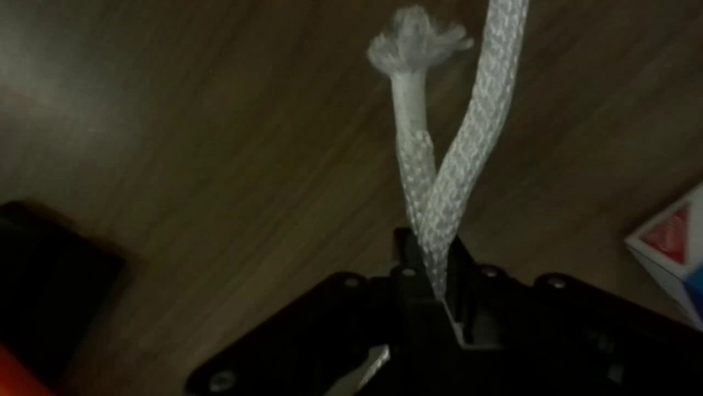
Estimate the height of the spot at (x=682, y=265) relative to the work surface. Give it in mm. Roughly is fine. 33
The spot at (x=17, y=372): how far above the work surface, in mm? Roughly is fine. 23
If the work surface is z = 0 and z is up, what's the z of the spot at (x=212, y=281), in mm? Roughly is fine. 0
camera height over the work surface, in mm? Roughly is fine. 200
